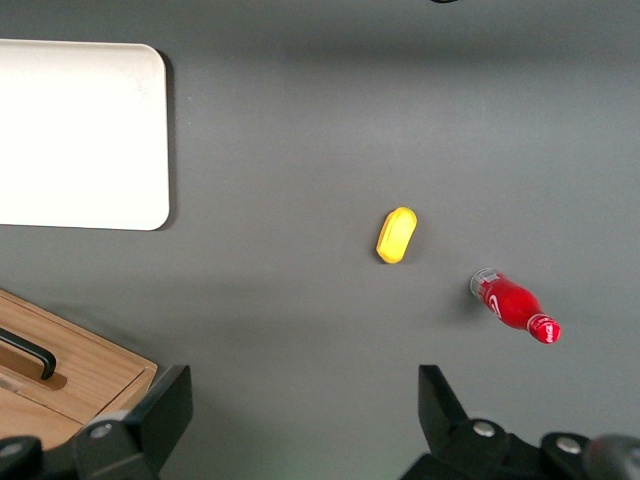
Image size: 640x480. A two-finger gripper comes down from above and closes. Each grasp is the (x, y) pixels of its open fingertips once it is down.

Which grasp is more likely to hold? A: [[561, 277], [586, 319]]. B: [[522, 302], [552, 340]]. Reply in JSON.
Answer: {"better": "B", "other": "misses"}

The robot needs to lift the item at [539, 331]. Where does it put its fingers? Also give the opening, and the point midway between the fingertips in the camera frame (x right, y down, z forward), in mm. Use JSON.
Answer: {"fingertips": [[508, 334], [556, 303]], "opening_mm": 63, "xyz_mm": [237, 90, 436]}

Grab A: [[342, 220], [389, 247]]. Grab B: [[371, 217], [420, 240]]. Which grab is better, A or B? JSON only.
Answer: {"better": "B", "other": "finger_hits_object"}

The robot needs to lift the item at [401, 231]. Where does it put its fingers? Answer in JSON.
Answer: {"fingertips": [[375, 225], [411, 240]]}

